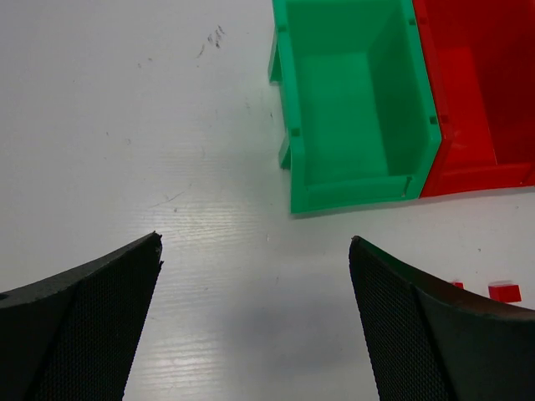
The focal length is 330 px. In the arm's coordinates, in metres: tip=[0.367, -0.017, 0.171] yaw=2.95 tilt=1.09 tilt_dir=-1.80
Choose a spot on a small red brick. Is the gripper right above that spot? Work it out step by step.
Small red brick: pixel (504, 292)
Where the gripper would land: (248, 256)
Error right in the image ≈ 0.247 m
Error up in the image ≈ -0.030 m
Image right, in the arm's axes = (cos(yaw), sin(yaw)) = (cos(2.95), sin(2.95)) = (-0.982, 0.190)
Image up, in the arm's axes = (-sin(yaw), cos(yaw)) = (-0.190, -0.982)
Move = error right · image right + error up · image up = 0.247 · (-0.982, 0.190) + (-0.030) · (-0.190, -0.982) = (-0.237, 0.076) m
Target = tip + move = (0.367, -0.017) + (-0.237, 0.076) = (0.130, 0.059) m
Length of the move = √((-0.237)² + 0.076²) = 0.249 m
Lined up (within 0.02 m)? 0.249 ≥ 0.02, so no
